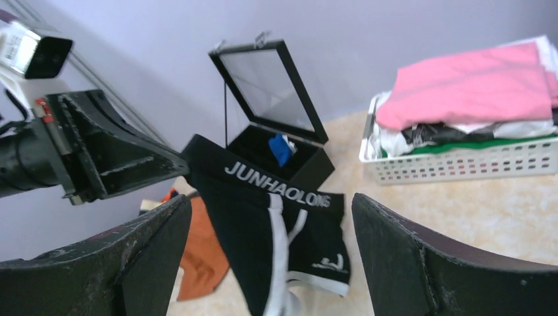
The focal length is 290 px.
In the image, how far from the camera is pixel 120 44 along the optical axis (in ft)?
2.790

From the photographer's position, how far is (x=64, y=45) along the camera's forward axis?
0.249 metres

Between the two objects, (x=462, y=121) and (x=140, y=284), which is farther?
(x=462, y=121)

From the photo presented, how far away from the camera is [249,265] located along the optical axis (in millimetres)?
289

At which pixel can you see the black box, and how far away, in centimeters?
[306, 174], 62.9 centimeters

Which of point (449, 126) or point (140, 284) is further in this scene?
point (449, 126)

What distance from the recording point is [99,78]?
0.962 metres

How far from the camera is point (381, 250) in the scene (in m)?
0.107

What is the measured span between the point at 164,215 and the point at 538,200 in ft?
1.708

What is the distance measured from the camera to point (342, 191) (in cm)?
61.8

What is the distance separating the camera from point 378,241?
111 mm

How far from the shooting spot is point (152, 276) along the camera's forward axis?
101 millimetres

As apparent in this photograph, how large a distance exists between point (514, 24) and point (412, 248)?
2.429 ft

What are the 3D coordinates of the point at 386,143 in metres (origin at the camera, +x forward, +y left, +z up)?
(0.506, -0.191, 0.030)

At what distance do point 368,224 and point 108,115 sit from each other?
0.844 feet

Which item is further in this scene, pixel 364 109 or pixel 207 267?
pixel 364 109

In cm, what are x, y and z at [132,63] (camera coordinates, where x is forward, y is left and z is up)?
(88.9, 46.2, 30.3)

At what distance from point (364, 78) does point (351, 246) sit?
17.68 inches
